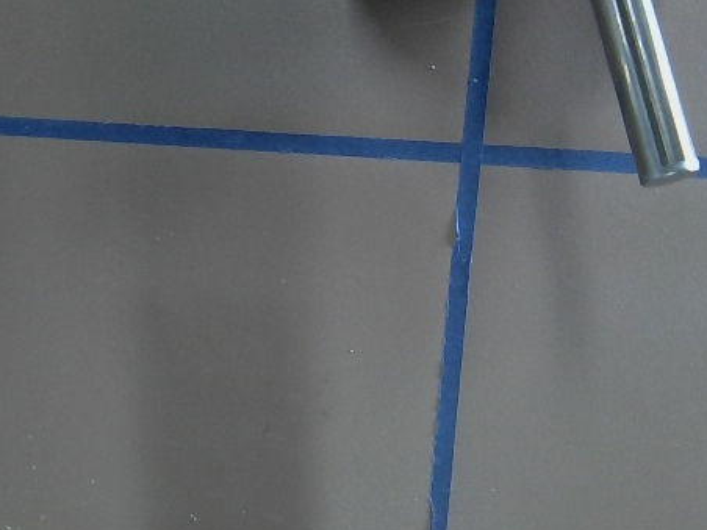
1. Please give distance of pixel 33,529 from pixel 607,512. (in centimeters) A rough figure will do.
Just about 31 centimeters.
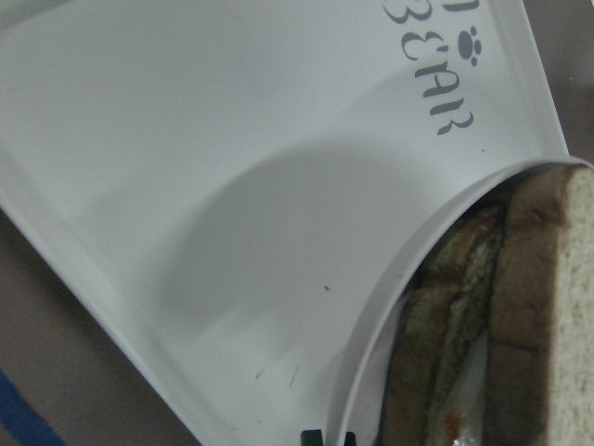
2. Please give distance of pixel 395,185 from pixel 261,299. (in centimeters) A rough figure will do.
Just about 9 centimeters.
